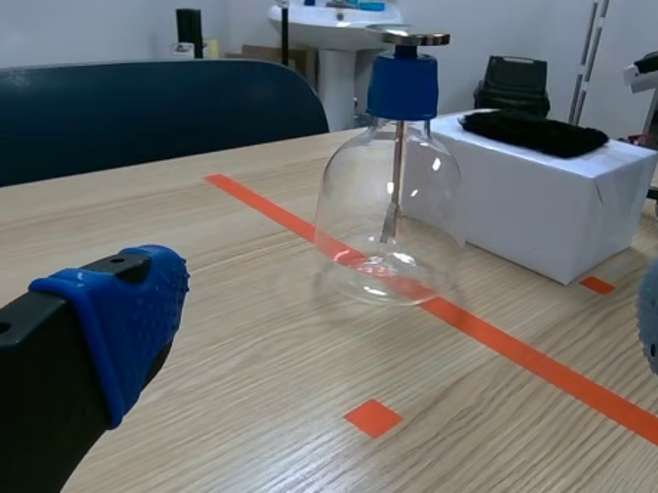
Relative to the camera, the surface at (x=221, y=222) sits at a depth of 44 cm.
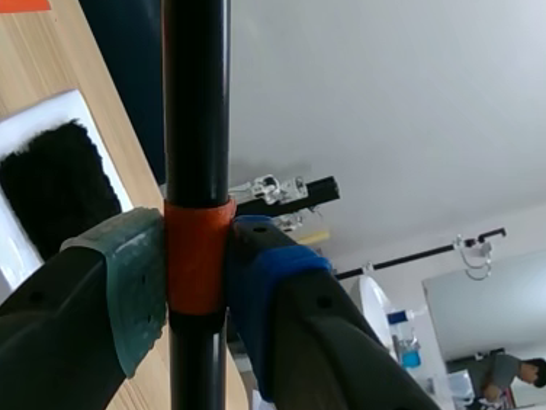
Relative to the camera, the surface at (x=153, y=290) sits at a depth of 11 cm.
